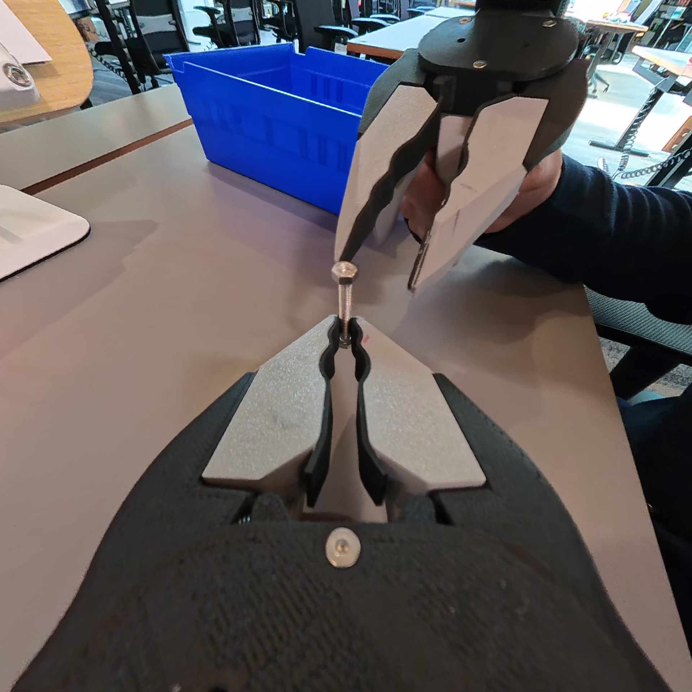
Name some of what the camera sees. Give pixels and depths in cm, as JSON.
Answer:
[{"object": "bolt", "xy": [344, 299], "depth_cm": 12.4}]

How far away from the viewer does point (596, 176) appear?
22.4 centimetres

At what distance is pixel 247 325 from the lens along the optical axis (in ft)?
0.748

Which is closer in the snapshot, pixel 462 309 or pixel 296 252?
pixel 462 309

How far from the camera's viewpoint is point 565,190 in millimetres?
218

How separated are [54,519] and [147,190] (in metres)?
0.343

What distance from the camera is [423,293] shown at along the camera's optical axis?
26.9cm

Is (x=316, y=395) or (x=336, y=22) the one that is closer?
(x=316, y=395)

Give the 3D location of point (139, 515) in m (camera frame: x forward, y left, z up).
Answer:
(0.058, 0.041, -0.034)

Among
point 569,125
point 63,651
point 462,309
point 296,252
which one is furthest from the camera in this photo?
point 296,252

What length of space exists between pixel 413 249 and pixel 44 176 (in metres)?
0.438

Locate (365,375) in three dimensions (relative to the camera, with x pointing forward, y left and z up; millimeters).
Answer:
(100, -7, -10)

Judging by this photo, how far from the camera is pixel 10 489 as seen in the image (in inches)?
5.86

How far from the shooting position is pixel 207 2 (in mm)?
3190

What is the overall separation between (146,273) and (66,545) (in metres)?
0.202

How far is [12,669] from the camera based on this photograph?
0.113 meters

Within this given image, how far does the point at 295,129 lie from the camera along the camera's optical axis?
0.287 meters

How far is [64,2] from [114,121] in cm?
31.6
